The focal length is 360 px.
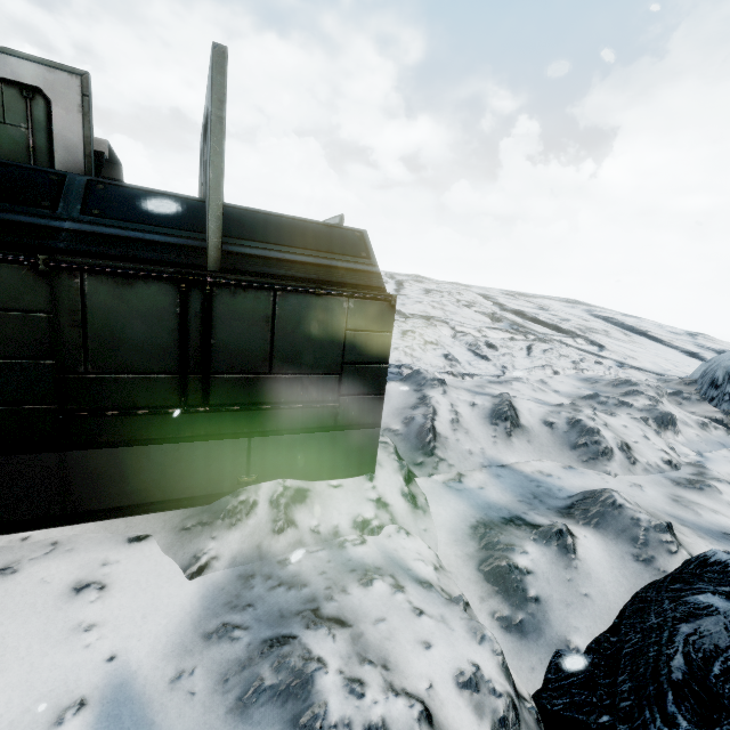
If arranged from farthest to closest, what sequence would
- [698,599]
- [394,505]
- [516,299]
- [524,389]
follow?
1. [516,299]
2. [524,389]
3. [394,505]
4. [698,599]

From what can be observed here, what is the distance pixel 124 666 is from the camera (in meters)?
2.86

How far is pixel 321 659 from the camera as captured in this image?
2600mm

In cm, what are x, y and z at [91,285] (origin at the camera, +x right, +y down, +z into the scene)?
(-255, -74, 341)

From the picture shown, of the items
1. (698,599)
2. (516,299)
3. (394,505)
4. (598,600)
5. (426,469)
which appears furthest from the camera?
(516,299)

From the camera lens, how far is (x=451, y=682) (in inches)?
107

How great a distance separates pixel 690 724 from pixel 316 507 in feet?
11.9

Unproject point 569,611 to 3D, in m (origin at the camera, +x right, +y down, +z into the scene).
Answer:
(2.16, 2.61, 3.86)

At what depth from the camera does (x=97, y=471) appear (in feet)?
12.4

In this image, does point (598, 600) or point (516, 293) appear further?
point (516, 293)

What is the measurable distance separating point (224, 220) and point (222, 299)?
1.30 metres

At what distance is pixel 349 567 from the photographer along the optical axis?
3840 mm

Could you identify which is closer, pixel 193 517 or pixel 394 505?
pixel 193 517

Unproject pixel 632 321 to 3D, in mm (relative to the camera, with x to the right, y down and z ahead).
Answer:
(26404, -4335, 36031)

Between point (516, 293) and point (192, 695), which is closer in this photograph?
point (192, 695)

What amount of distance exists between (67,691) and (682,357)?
29.8 meters

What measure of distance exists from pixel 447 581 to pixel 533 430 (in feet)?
16.0

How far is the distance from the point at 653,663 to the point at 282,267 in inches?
205

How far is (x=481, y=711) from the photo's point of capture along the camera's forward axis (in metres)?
2.63

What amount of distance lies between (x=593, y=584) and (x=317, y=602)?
3.12 m

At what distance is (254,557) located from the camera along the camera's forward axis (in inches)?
157

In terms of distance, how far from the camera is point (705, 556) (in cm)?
407

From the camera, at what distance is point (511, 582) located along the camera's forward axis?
4.12 m
